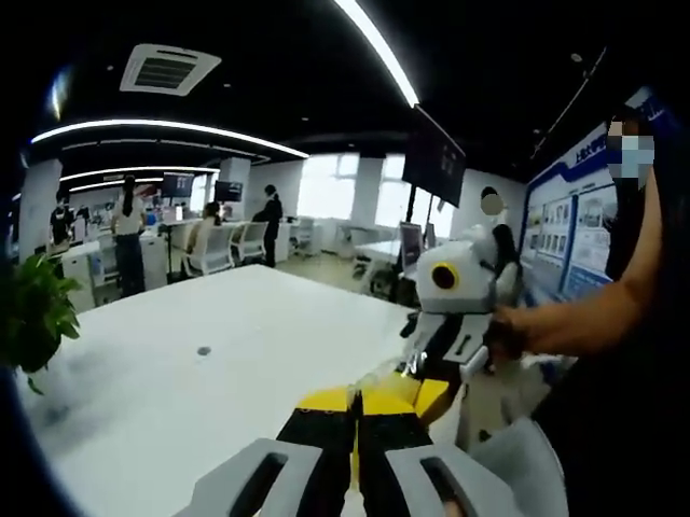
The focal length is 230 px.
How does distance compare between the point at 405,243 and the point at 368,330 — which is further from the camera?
the point at 405,243

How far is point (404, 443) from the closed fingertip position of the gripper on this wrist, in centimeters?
6.9

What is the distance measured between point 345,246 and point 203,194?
419.7 centimetres

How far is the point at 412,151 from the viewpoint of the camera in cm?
76.3

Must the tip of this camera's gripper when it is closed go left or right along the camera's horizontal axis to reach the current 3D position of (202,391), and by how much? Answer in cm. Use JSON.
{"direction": "left", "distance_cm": 30.8}

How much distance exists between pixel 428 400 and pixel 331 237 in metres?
4.732

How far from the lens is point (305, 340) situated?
1.987 ft

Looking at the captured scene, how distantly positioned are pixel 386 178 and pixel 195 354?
177.89 inches

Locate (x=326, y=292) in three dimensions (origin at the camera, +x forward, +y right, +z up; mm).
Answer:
(975, -129, -58)

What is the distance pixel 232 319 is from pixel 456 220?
4096mm

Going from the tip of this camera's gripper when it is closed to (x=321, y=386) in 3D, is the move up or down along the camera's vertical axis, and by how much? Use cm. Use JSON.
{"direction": "down", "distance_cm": 17.9}

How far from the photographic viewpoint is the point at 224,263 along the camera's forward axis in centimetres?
229.8

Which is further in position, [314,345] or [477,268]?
[314,345]

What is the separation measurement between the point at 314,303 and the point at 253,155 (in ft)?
18.156

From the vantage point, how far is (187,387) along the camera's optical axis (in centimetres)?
33.6

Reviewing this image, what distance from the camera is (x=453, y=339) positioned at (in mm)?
211

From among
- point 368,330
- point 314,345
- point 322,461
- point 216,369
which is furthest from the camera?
point 368,330

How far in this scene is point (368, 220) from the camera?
177.70 inches

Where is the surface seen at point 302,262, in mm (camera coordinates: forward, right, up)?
(4047, -970, 300)

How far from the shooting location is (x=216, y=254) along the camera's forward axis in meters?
2.151

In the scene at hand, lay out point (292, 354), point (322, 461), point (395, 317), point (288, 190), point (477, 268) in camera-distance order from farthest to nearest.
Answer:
1. point (288, 190)
2. point (395, 317)
3. point (292, 354)
4. point (477, 268)
5. point (322, 461)

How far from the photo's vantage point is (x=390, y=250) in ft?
7.859

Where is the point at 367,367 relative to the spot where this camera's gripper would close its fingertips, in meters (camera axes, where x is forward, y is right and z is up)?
(0.406, 0.029, -0.167)

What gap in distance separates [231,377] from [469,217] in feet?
14.118

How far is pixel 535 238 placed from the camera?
100.36 inches

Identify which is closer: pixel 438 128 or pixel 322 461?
pixel 322 461

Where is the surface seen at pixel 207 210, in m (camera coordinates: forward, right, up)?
(2.022, -1.616, 0.745)
